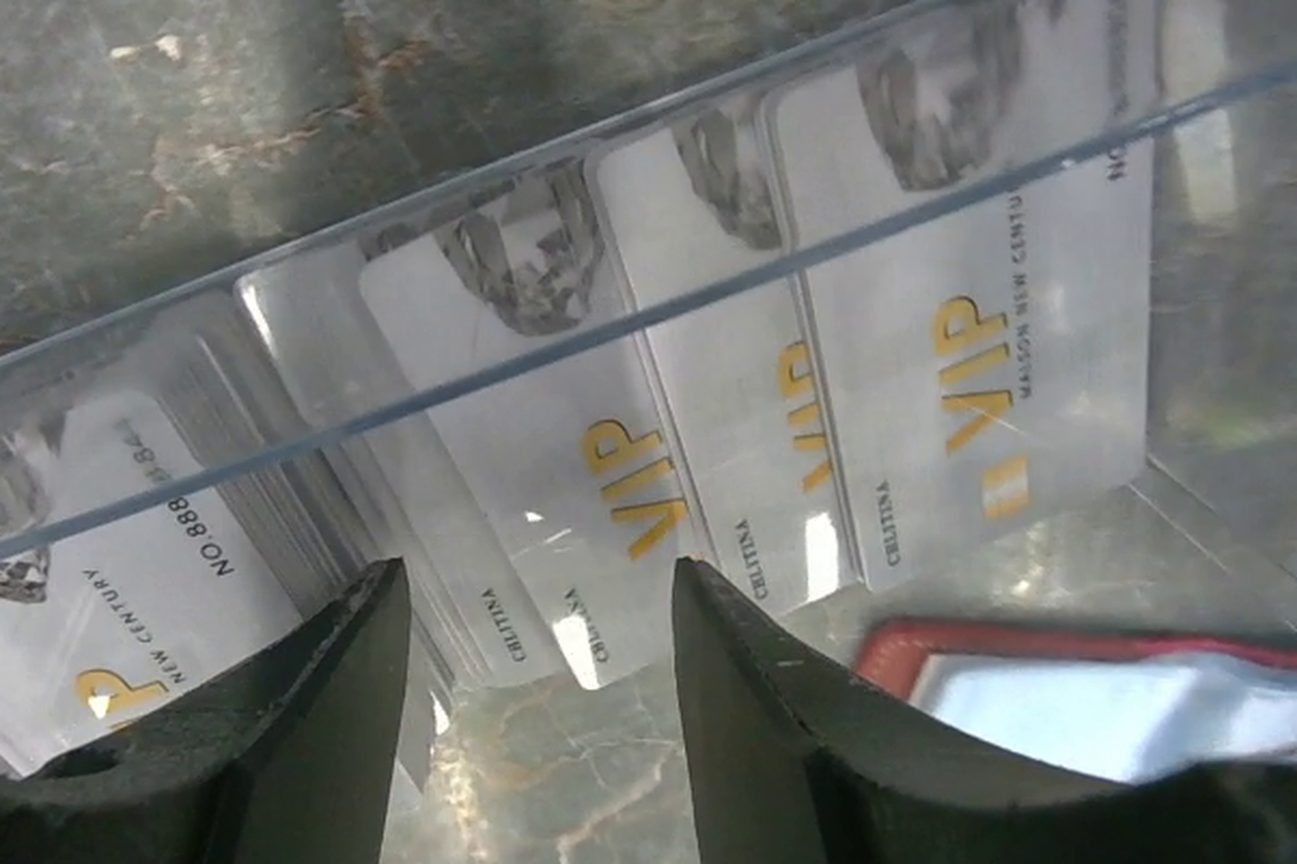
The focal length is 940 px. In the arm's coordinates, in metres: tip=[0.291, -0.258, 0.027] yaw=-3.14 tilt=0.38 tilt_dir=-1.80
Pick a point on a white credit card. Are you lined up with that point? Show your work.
White credit card: at (983, 315)
Going straight down, the gripper lands at: (534, 552)
Offset right in the image ≈ 0.070 m
Offset up in the image ≈ 0.040 m
Image right, in the arm's axes = (cos(yaw), sin(yaw)) = (cos(-3.14), sin(-3.14)) = (-1.000, -0.002)
Image up, in the arm's axes = (-sin(yaw), cos(yaw)) = (0.002, -1.000)
Move = offset right × image right + offset up × image up = 0.070 × (-1.000, -0.002) + 0.040 × (0.002, -1.000) = (-0.070, -0.040) m
New position = tip + move = (0.291, -0.258) + (-0.070, -0.040) = (0.221, -0.298) m
Distance to move = √((-0.070)² + (-0.040)²) = 0.081 m
Lined up (within 0.02 m)? 0.081 ≥ 0.02, so no
